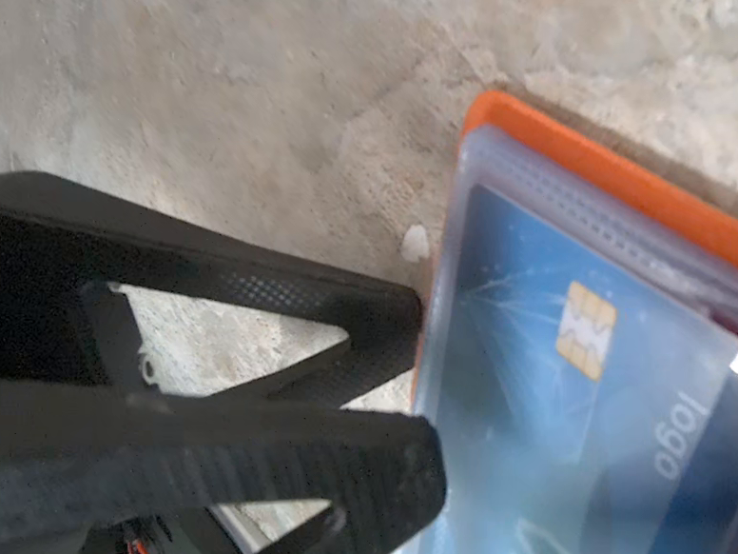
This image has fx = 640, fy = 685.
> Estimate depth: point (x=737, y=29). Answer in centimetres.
6.8 centimetres.
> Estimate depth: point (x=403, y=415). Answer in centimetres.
9.3 centimetres.
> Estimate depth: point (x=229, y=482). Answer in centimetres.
8.5 centimetres.
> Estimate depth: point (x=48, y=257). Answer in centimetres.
12.7 centimetres.
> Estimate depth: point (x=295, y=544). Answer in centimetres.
9.5 centimetres.
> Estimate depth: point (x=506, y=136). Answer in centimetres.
9.5 centimetres.
